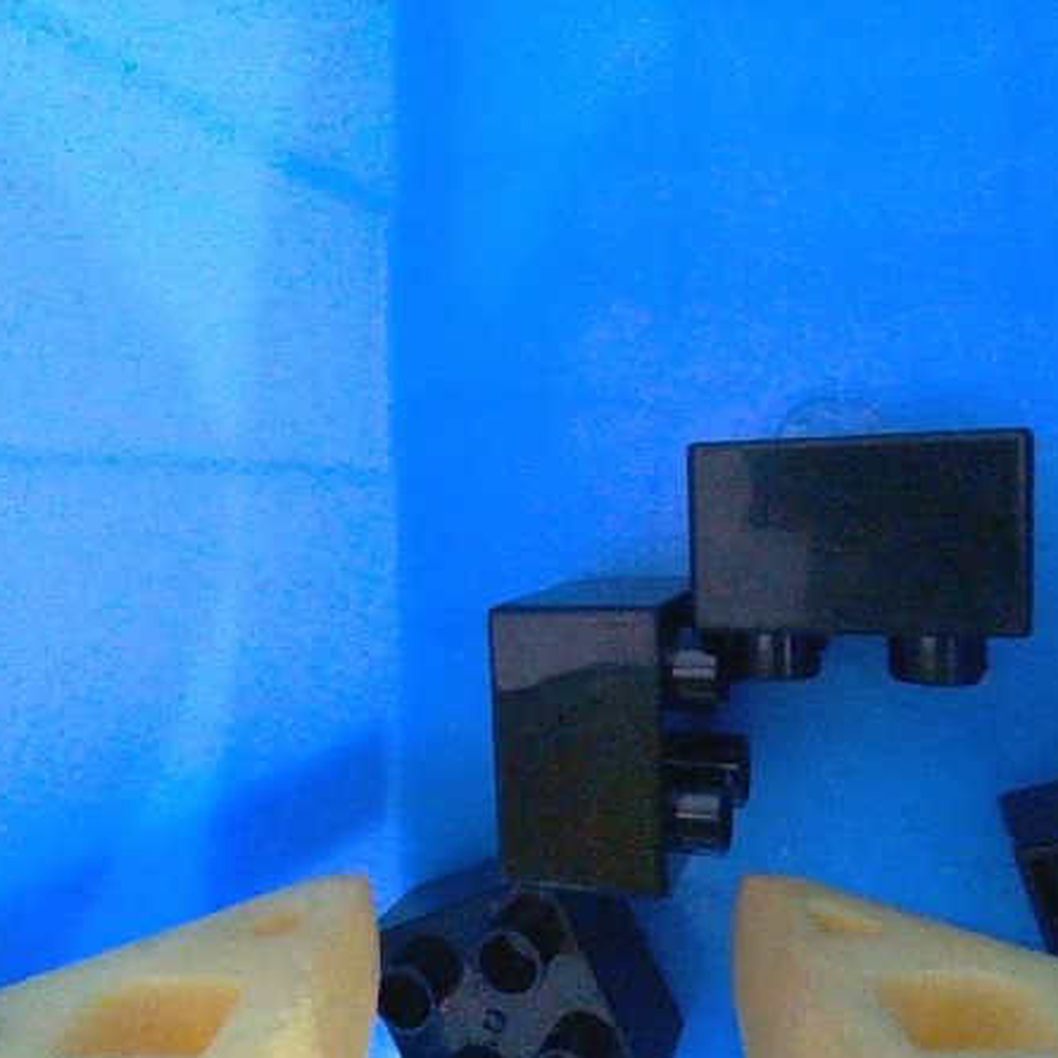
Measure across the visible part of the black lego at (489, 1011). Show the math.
Physical size ≈ 3.6 cm
Edges: (398, 1046), (650, 952)
Size in the image = √((650 - 398)² + (1046 - 952)²) = 269 px
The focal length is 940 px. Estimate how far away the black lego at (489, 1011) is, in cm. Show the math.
Distance from the camera = focal length × physical size / size in the image = 940 × 3.6 / 269 = 12.6 cm
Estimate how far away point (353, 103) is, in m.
0.124
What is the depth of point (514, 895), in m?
0.118
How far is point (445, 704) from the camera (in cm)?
13.7
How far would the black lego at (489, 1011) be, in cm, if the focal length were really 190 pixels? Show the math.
Distance from the camera = focal length × physical size / size in the image = 190 × 3.6 / 269 = 2.5 cm
